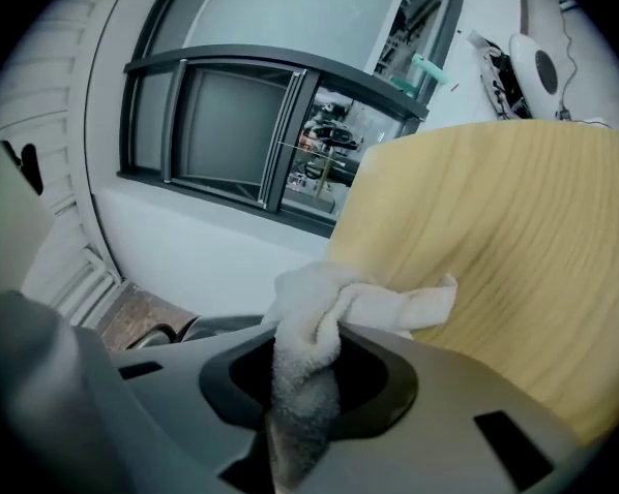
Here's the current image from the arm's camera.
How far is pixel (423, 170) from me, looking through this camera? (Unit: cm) 16.0
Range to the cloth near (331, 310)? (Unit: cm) 9.7
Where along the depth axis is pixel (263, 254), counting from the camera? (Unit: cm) 82.5
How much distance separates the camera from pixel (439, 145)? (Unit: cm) 13.6
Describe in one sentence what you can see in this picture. A white cloth is held in a grey and black gripper beside a light wood-grain surface, with a dark-framed window and white walls beyond.
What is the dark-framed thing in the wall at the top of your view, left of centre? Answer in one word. Window
